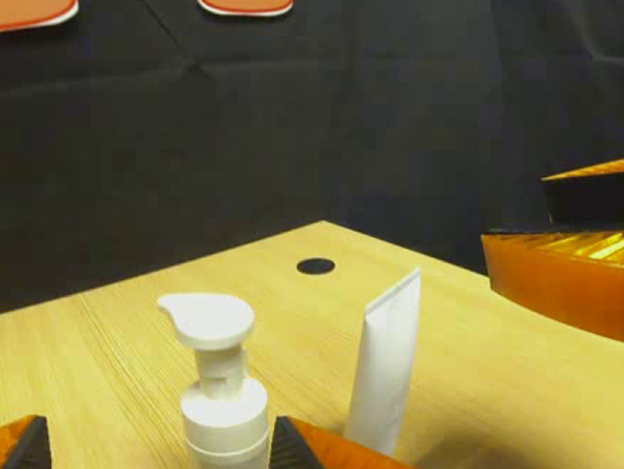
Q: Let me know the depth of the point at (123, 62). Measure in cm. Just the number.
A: 48.1
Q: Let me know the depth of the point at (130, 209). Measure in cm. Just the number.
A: 56.7
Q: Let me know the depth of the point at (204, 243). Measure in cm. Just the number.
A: 66.7
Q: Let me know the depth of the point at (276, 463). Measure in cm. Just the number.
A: 14.2
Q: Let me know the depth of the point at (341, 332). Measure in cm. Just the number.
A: 50.3
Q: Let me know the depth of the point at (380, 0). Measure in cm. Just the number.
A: 69.4
